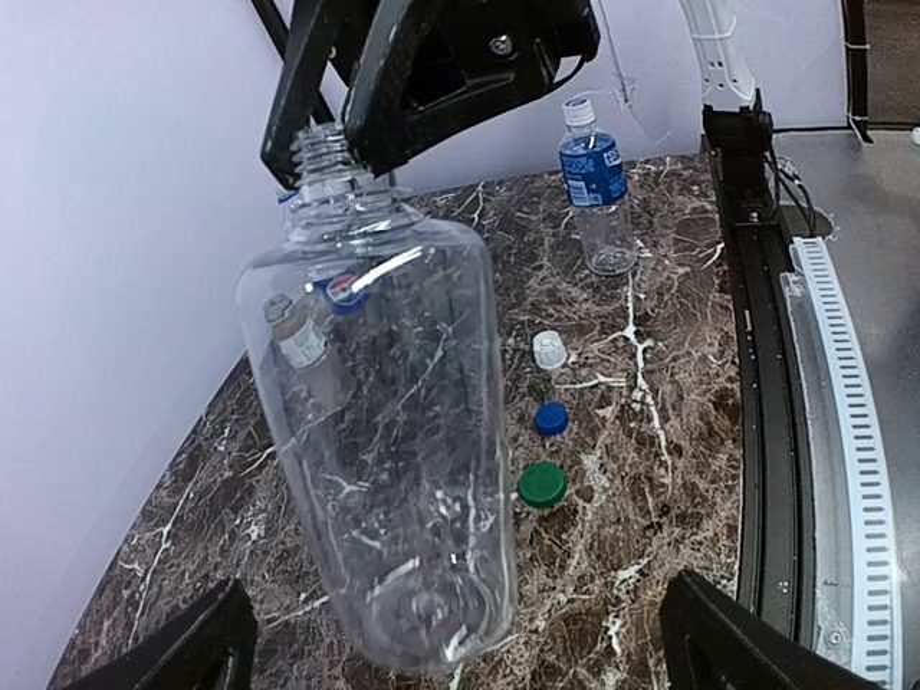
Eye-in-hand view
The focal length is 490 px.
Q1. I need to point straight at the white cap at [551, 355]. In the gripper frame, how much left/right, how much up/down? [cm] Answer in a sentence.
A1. It's 9.9 centimetres right and 11.9 centimetres down.

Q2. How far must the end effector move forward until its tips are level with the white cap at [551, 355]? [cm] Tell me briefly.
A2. Around 37.9 centimetres to go.

